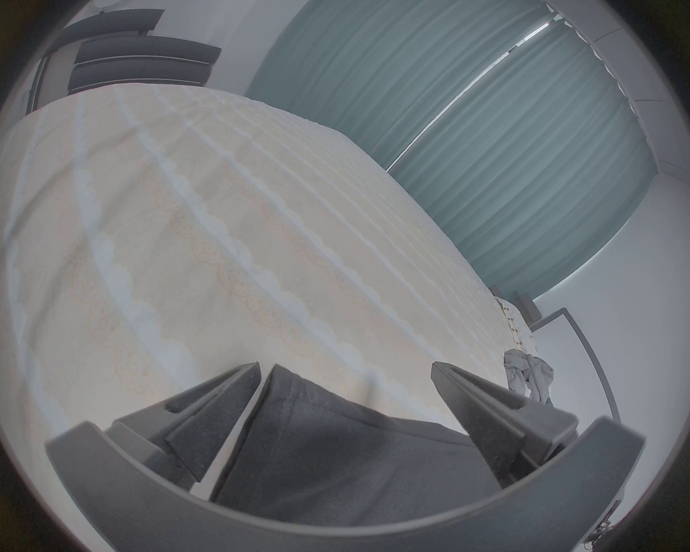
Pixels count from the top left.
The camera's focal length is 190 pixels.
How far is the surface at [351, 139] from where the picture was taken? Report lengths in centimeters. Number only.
128.4
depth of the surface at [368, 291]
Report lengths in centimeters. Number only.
19.6
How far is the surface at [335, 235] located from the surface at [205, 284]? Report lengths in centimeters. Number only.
15.1
